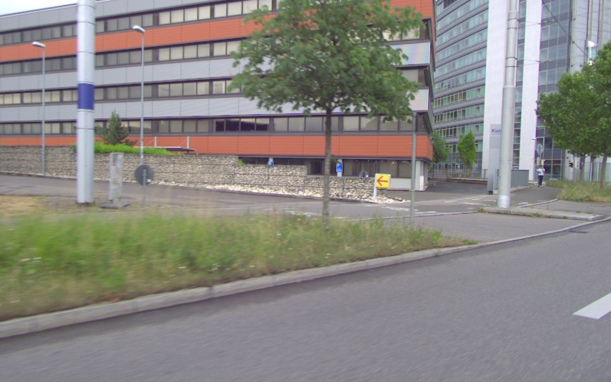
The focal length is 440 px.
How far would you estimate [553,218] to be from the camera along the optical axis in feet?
56.4

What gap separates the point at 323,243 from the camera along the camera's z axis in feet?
26.8

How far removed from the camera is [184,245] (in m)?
6.12

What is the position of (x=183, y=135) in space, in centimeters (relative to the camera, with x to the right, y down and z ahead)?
(-1357, -591, 4729)

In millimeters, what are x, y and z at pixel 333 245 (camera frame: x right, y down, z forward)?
(488, 953, 8112)

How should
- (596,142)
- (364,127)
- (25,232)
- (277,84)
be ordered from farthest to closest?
(364,127), (596,142), (277,84), (25,232)

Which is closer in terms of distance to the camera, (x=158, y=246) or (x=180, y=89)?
(x=158, y=246)

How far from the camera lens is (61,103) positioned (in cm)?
5226

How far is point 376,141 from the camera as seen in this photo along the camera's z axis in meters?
41.4

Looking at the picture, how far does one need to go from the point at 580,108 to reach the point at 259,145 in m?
26.6

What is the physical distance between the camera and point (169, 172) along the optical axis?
82.1ft

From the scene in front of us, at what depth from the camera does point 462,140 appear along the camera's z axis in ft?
270

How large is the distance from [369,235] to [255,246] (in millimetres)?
2896

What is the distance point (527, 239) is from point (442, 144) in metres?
54.2

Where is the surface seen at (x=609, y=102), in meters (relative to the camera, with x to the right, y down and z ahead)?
(19.61, -5.56, 30.82)

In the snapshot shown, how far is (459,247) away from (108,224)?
7.32m

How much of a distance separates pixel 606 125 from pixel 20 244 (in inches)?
1319

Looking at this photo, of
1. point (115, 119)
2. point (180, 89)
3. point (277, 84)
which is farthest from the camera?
point (180, 89)

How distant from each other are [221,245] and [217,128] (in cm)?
4912

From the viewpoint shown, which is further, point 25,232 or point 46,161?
point 46,161

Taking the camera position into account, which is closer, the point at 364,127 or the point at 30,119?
the point at 364,127

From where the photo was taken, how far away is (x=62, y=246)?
556 centimetres

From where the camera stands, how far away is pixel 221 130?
46455mm
